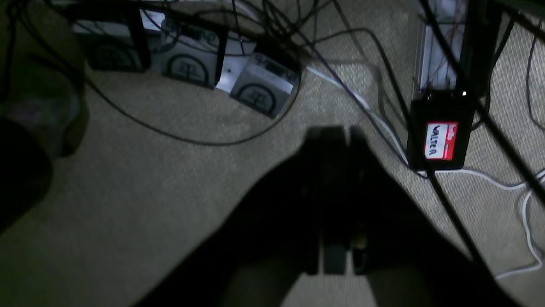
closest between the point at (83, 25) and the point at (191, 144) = point at (83, 25)
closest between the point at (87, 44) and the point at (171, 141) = point at (87, 44)
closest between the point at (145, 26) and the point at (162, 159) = point at (145, 26)
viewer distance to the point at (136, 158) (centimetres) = 73.1
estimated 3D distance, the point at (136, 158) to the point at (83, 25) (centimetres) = 26.6
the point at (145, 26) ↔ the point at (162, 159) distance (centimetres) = 26.1
